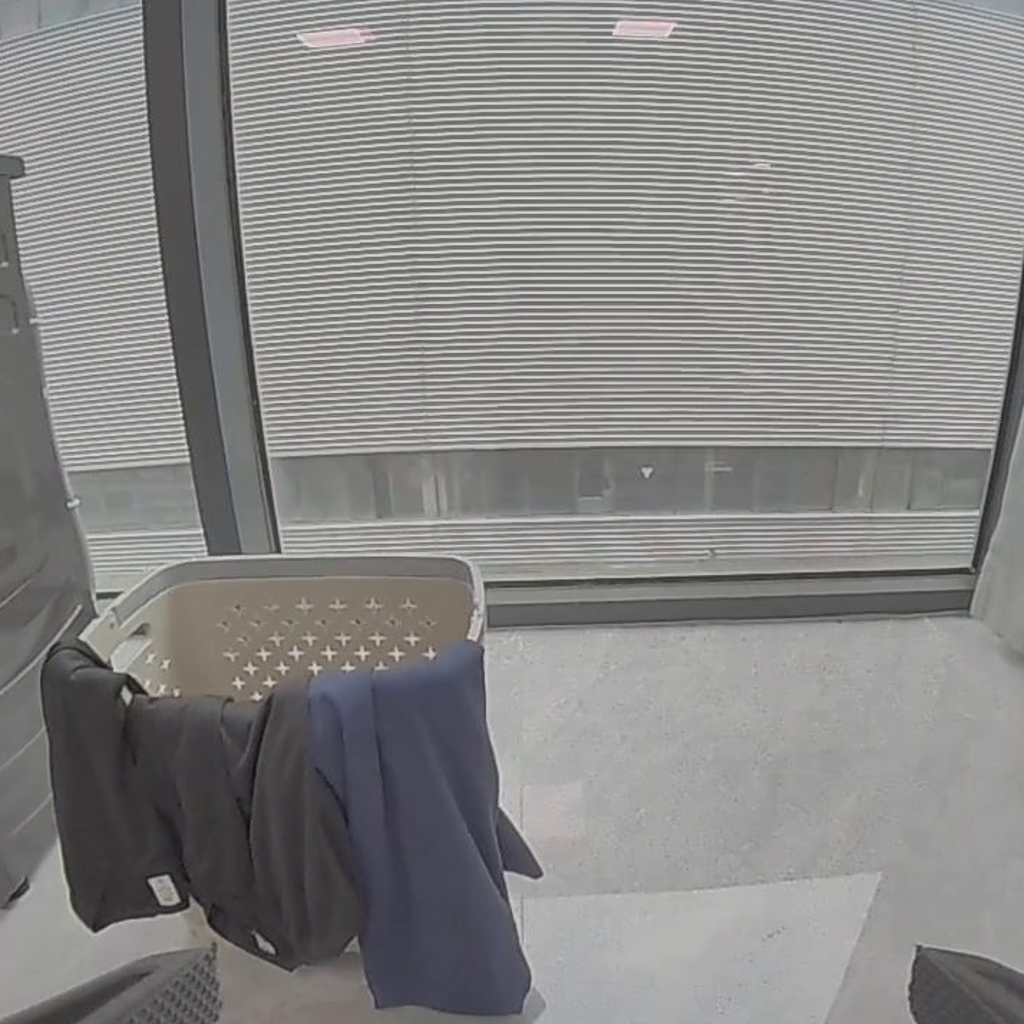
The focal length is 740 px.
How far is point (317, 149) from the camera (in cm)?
108.6
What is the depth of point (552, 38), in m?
1.031
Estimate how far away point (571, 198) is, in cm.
114.5
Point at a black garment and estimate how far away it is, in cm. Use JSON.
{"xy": [175, 793], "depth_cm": 57.8}
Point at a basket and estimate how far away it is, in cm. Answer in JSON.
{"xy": [233, 626], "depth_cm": 81.6}
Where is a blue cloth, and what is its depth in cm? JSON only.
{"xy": [405, 747], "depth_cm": 56.1}
